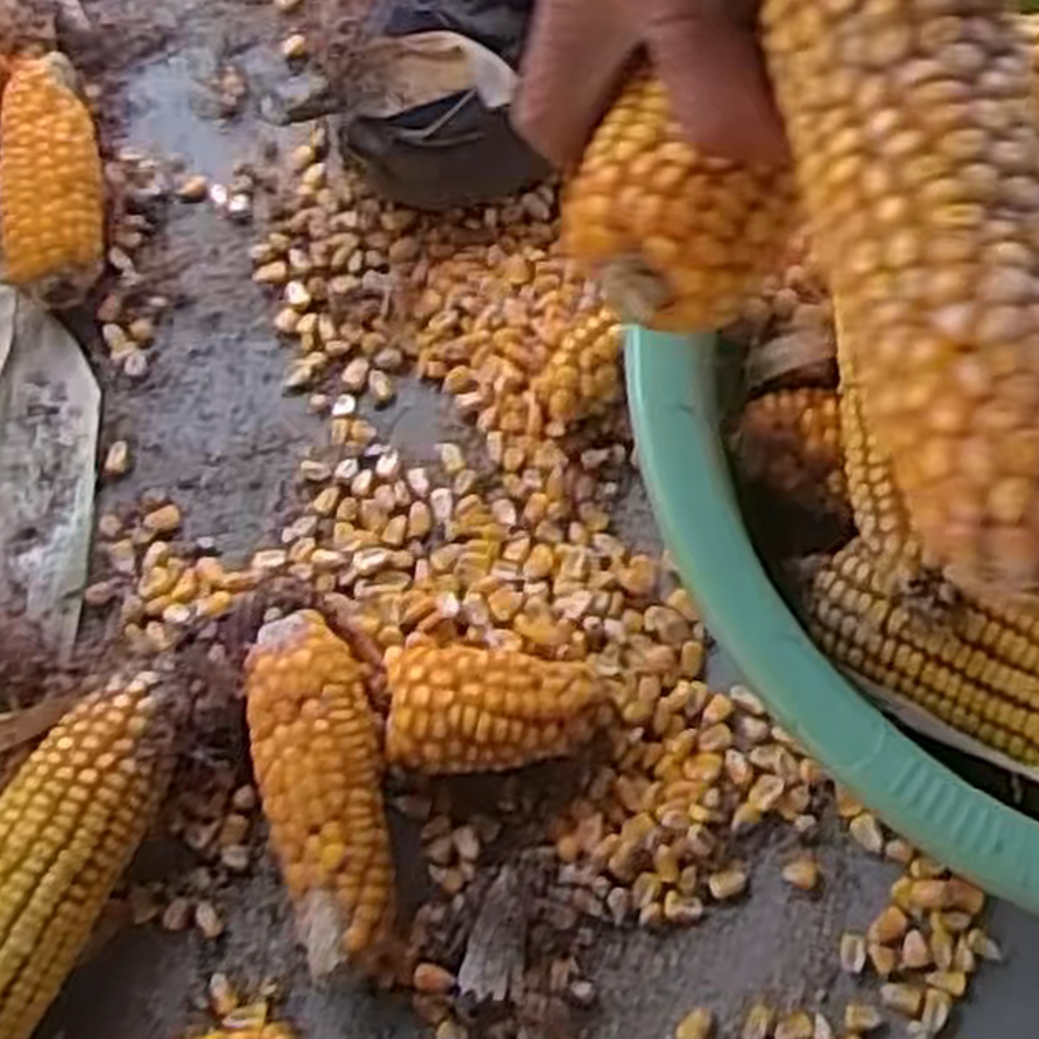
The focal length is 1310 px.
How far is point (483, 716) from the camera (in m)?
0.421
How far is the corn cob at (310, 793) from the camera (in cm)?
43.2
